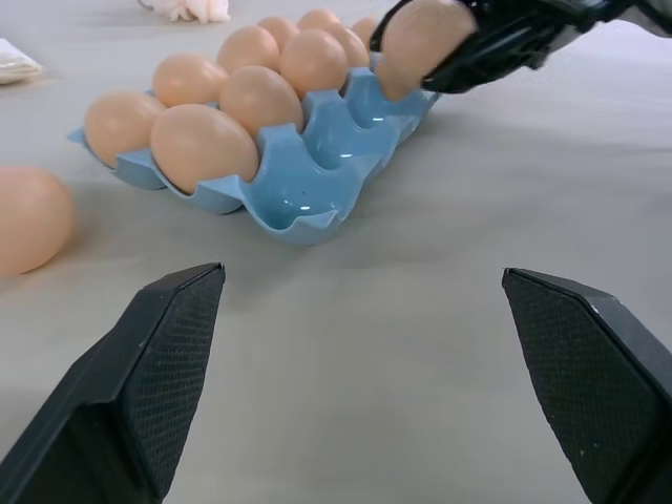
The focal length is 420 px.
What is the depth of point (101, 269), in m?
0.17
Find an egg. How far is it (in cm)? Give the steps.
Location: (200, 144)
Edge pixels: (154, 156), (249, 135)
Apparent size = √((249 − 154)² + (156 − 135)²) = 97 px
True size ≈ 4.2 cm
Distance = focal length × true size ÷ apparent size = 420 × 4.2 ÷ 97 = 18.2 cm
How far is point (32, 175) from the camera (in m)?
0.16
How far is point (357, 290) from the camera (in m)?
0.17
